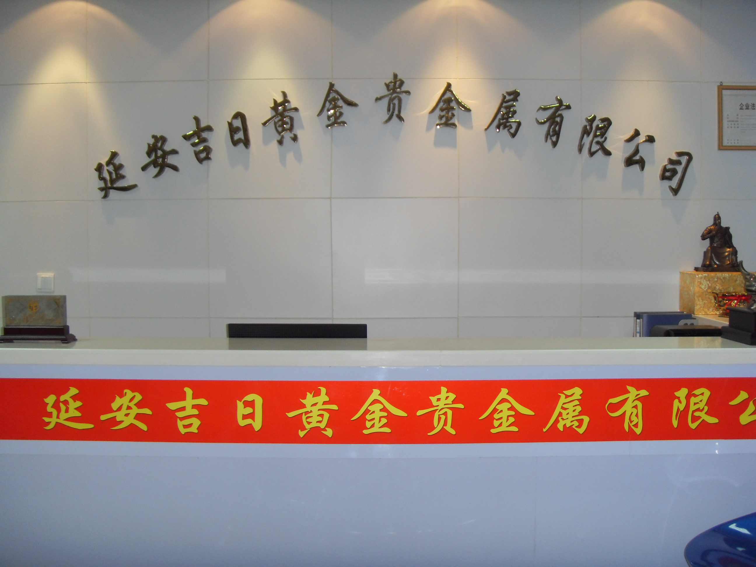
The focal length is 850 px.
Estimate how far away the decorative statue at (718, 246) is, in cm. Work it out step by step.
Edges: (716, 213), (716, 271)
Physical span ≈ 27.8 cm
Apparent span = 271 - 213 = 58 px
Distance = focal length * physical span / apparent span = 850 * 27.8 / 58 = 407.4 cm
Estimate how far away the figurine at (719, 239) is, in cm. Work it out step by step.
Edges: (716, 213), (716, 271)
Physical span ≈ 27.8 cm
Apparent span = 271 - 213 = 58 px
Distance = focal length * physical span / apparent span = 850 * 27.8 / 58 = 407.4 cm
